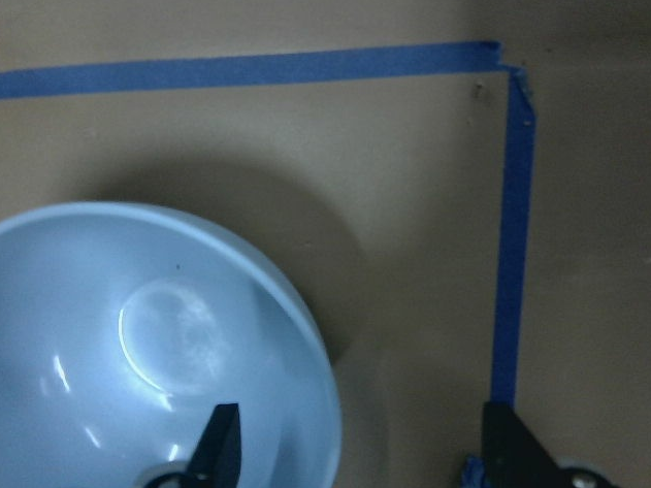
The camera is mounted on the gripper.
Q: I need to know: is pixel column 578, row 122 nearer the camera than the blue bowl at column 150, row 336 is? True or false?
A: true
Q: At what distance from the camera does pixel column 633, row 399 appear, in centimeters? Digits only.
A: 19.2
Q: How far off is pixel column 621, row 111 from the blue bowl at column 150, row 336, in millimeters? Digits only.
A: 194
